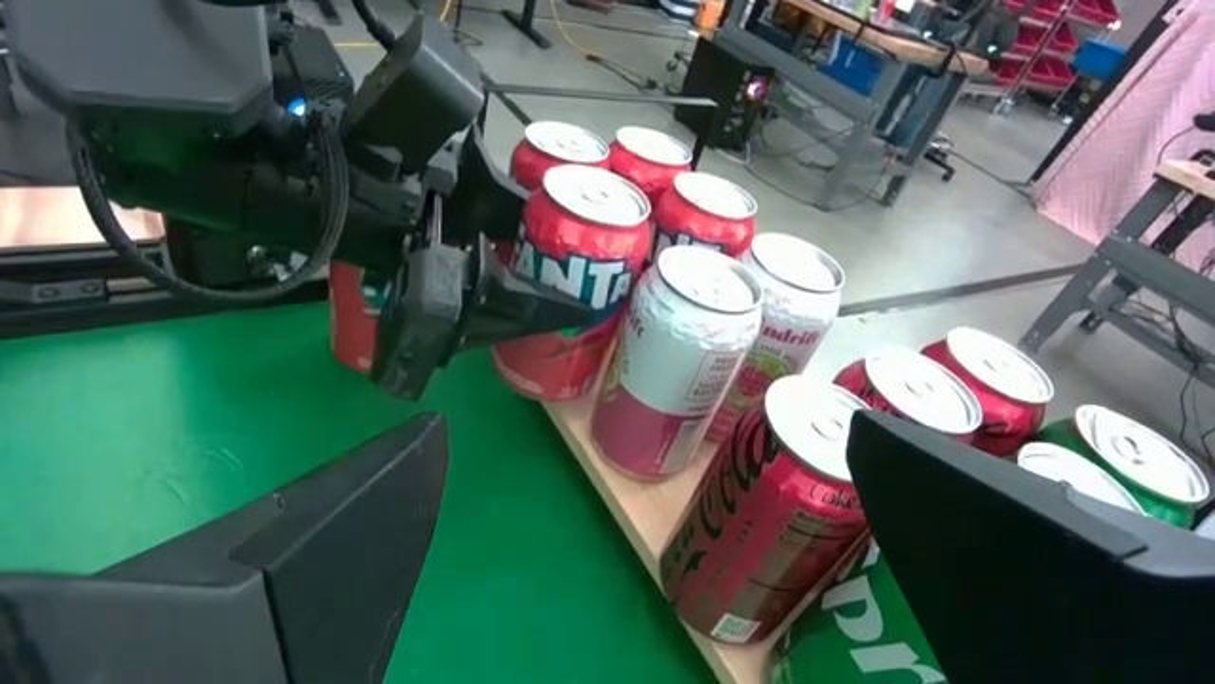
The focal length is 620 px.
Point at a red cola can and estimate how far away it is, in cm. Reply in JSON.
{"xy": [908, 388], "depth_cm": 26.9}
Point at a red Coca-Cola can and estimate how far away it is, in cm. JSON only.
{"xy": [769, 529], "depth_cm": 23.2}
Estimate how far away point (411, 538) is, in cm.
9.0
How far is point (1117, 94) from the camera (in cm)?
388.7
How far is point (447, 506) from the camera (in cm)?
35.5
